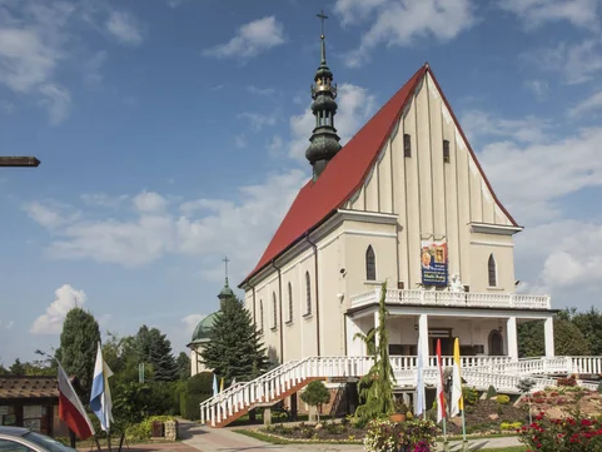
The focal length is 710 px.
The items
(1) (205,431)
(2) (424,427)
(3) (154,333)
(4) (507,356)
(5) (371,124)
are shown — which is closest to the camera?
(2) (424,427)

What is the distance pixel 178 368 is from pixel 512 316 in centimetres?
4848

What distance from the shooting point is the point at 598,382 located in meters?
27.9

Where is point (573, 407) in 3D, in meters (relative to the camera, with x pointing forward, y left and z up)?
(21.56, -8.29, -5.51)

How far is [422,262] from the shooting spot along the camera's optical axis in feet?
113

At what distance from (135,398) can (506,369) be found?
15.4m

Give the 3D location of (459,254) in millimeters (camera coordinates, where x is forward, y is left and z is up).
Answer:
(35670, -7965, -1442)

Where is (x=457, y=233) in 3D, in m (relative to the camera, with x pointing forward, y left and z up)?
(35.87, -7.88, -0.38)

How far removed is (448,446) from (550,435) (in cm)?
297

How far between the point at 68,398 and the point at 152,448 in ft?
25.5

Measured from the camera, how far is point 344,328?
107 feet

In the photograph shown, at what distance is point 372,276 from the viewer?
3332cm

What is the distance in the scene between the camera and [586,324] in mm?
63265

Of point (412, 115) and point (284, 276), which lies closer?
point (412, 115)

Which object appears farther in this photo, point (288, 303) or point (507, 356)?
point (288, 303)

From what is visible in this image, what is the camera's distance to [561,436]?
48.2 feet

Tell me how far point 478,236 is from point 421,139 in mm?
5759

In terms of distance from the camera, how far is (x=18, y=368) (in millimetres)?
50229

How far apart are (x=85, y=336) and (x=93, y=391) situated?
23766mm

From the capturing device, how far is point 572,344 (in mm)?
51466

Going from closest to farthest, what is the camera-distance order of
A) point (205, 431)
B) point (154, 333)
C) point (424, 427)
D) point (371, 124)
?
point (424, 427) → point (205, 431) → point (371, 124) → point (154, 333)

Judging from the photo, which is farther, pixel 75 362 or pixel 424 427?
pixel 75 362

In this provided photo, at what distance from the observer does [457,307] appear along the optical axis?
103 feet
